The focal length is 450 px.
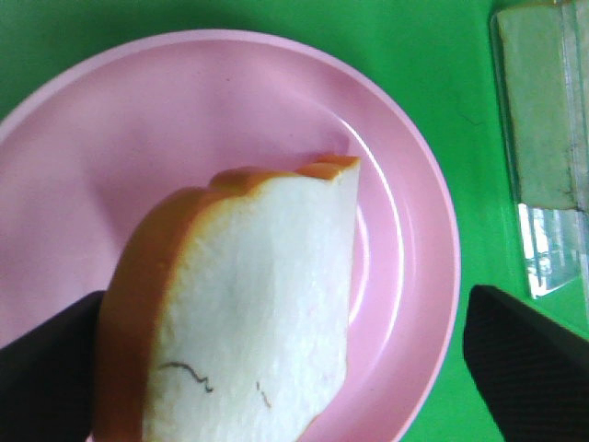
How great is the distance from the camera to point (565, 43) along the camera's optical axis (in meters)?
0.203

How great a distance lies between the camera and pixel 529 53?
0.225 meters

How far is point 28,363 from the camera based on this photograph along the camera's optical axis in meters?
0.082

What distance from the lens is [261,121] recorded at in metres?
0.192

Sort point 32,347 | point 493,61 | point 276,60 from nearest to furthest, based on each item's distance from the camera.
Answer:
1. point 32,347
2. point 276,60
3. point 493,61

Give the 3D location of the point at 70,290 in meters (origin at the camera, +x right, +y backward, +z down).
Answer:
(-0.078, -0.161, 0.032)

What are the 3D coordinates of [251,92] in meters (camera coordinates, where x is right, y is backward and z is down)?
(-0.017, -0.185, -0.044)

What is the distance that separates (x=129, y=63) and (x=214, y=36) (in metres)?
0.030

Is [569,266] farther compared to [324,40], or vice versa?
[569,266]

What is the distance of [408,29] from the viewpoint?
0.224m

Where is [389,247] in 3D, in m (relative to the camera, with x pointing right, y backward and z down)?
(0.049, -0.228, 0.023)

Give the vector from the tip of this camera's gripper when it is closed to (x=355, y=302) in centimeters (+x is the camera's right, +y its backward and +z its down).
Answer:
(3.2, -10.8, 1.9)

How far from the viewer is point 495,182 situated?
0.262m

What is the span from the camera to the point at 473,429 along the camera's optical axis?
28.5 cm

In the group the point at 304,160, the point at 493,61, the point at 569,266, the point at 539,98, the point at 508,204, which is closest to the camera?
the point at 304,160

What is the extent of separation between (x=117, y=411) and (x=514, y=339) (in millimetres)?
84

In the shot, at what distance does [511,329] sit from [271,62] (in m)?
0.124

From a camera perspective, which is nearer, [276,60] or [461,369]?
[276,60]

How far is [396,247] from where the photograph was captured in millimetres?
228

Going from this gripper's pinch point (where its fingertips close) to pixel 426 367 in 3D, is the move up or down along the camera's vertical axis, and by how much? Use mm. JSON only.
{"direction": "down", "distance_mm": 51}

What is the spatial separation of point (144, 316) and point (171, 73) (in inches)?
4.06

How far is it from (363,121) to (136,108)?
9.4 centimetres

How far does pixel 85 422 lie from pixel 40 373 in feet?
0.076

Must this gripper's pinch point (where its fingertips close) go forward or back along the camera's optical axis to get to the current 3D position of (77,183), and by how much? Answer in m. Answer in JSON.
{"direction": "forward", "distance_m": 0.038}

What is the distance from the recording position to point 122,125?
167 mm

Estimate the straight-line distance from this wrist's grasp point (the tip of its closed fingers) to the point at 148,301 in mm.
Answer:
42

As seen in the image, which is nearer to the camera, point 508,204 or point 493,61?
point 493,61
